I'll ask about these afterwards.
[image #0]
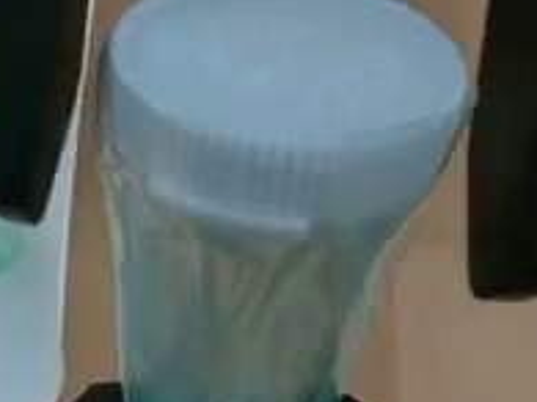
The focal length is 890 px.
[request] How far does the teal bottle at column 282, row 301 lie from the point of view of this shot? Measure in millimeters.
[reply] About 74 mm.
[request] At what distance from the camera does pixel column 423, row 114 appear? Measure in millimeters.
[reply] I'd say 70 mm.
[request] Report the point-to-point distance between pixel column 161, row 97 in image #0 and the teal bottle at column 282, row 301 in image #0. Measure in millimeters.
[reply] That's roughly 20 mm.
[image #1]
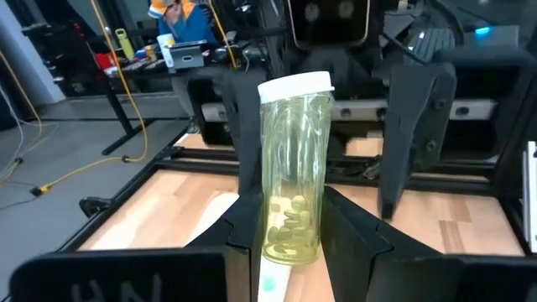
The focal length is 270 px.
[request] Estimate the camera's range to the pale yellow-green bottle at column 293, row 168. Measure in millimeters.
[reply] It's roughly 96 mm from the lens.
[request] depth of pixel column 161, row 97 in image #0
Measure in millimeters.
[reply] Estimated at 67 mm.
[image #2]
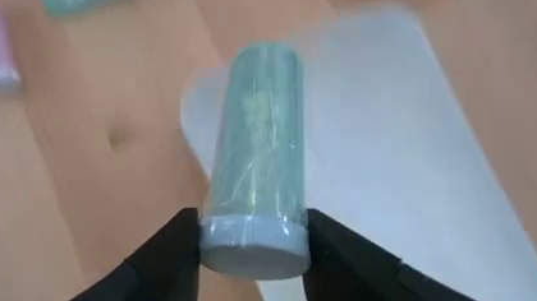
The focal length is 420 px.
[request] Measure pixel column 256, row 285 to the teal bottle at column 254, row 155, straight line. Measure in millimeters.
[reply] It comes to 200 mm.
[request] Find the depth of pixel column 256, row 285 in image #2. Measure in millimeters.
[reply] 279 mm or so.
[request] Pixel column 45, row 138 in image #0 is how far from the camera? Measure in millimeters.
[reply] It's about 89 mm away.
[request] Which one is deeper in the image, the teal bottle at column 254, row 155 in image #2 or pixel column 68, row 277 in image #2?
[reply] Pixel column 68, row 277 in image #2.
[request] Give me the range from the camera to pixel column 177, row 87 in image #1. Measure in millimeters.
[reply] Roughly 2768 mm from the viewpoint.
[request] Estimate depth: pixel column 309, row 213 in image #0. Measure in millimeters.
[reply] Roughly 68 mm from the viewpoint.
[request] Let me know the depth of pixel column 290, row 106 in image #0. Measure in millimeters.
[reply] Looks like 69 mm.
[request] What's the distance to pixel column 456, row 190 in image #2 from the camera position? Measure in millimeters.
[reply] 309 mm.
